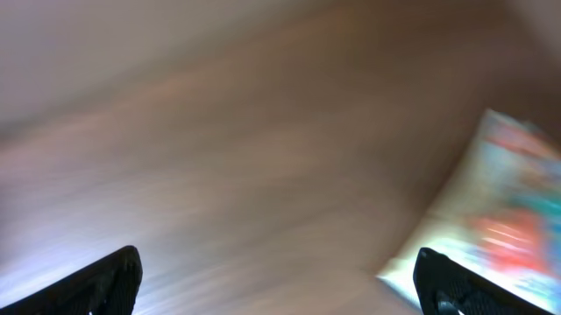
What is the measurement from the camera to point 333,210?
31.5 centimetres

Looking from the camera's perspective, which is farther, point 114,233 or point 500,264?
point 114,233

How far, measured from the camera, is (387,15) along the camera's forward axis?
37.1 centimetres

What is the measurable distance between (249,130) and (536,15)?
0.388 metres

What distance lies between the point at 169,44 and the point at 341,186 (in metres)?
0.262

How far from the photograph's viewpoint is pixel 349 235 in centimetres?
30.7

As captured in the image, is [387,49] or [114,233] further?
[387,49]

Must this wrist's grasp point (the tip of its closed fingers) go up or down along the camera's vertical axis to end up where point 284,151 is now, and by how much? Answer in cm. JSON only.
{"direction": "up", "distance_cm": 4.0}

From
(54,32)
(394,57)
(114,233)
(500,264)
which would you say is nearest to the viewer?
(54,32)

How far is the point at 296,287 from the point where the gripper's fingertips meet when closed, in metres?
0.228

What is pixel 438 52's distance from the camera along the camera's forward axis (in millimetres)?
353

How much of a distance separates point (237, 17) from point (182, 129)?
0.152 meters

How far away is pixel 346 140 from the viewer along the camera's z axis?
333 mm

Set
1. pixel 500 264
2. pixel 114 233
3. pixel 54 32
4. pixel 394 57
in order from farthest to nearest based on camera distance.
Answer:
pixel 394 57 → pixel 114 233 → pixel 500 264 → pixel 54 32

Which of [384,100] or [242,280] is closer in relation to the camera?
[242,280]

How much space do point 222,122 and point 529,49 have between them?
0.387 meters

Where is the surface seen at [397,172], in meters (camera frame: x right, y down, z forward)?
(0.135, 0.018, 0.320)

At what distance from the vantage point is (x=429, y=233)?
30.1 centimetres

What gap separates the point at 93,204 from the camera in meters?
0.336

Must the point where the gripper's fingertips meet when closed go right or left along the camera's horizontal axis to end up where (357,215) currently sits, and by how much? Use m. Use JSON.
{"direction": "right", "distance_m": 0.087}

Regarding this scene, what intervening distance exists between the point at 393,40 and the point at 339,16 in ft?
0.253

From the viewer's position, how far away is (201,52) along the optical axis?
1.211ft

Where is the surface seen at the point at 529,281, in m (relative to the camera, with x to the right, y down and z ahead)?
(0.250, 0.125, 0.281)

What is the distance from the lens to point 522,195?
0.302 meters

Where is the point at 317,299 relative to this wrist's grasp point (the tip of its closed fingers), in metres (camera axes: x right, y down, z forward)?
(0.041, 0.114, 0.199)

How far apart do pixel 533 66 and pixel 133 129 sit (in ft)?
1.622

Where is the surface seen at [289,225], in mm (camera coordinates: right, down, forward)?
(13, 76, 314)
